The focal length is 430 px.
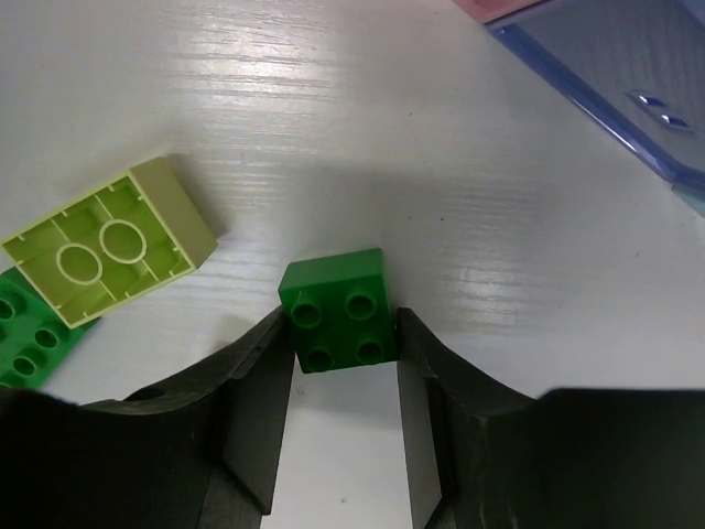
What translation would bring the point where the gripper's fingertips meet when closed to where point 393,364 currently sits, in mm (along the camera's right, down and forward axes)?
(17, 19, 9)

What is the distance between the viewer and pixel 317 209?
136mm

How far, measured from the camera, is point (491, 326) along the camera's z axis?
0.151 meters

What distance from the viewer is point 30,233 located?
11.9 cm

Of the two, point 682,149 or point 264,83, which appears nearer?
point 682,149

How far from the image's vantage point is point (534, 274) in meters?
0.143

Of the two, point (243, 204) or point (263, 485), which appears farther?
point (243, 204)

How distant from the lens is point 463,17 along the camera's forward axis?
114mm

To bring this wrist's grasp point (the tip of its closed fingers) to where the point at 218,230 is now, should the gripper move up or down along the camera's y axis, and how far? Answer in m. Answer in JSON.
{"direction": "up", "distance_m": 0.029}

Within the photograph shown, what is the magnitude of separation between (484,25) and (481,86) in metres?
0.015

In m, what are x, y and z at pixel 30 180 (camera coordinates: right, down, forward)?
(-0.104, -0.025, 0.134)

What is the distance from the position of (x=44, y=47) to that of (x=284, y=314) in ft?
0.328

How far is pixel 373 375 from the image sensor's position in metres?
0.161

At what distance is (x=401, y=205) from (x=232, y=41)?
6.6 cm

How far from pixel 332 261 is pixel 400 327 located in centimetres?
3.0

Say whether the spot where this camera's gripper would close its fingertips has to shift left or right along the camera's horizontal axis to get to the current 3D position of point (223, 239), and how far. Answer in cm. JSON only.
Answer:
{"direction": "left", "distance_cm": 3.9}

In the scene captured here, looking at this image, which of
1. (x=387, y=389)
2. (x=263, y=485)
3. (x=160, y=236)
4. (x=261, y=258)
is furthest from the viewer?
(x=387, y=389)

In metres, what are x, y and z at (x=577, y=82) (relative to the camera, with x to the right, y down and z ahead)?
(0.055, -0.046, 0.109)

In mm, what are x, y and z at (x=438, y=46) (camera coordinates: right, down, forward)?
(21, -58, 117)

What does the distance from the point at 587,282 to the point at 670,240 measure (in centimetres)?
2.8

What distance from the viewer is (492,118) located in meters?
0.124

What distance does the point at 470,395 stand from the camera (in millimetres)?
75

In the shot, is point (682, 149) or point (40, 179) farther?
point (40, 179)

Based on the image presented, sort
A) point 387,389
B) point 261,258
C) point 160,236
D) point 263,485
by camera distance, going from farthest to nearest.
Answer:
point 387,389 > point 261,258 > point 160,236 > point 263,485

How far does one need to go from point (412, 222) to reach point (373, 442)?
0.094 m

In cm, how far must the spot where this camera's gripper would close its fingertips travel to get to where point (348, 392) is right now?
3.4

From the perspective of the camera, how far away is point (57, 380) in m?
0.165
